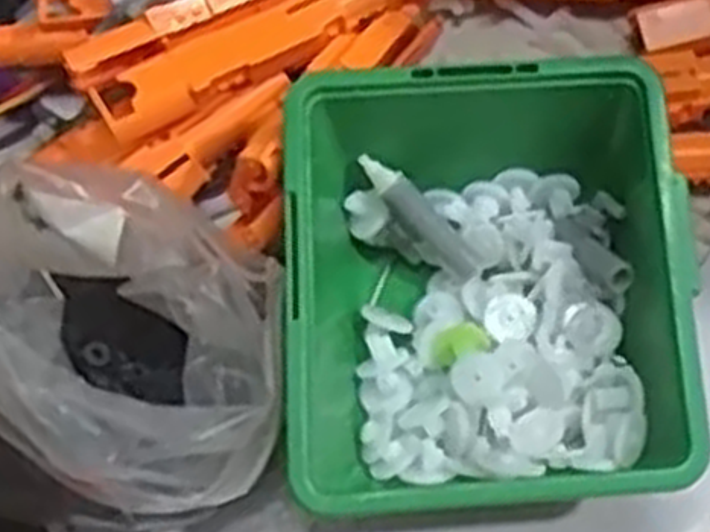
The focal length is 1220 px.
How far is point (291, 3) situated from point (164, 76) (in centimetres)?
4.6

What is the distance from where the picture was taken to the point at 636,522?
1.124ft

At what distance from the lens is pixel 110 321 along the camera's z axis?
361 mm

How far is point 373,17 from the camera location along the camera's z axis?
0.399 meters

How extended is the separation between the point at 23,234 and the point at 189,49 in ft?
0.280

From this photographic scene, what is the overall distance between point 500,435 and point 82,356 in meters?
0.119

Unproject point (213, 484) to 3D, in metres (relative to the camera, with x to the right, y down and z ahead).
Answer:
(-0.035, 0.056, 0.324)

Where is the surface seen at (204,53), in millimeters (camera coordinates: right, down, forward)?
(-46, -66, 387)

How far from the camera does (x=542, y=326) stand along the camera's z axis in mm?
356

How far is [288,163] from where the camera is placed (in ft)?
1.137

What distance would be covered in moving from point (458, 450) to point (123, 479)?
0.090 m

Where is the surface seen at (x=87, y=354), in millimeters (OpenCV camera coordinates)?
(-74, 25, 358)

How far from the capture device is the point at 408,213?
372mm

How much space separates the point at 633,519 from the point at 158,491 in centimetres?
13.1

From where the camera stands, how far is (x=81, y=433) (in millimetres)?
324

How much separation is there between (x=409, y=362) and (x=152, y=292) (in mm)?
77

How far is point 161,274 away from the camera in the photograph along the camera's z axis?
0.339 meters

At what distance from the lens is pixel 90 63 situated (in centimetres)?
38.0
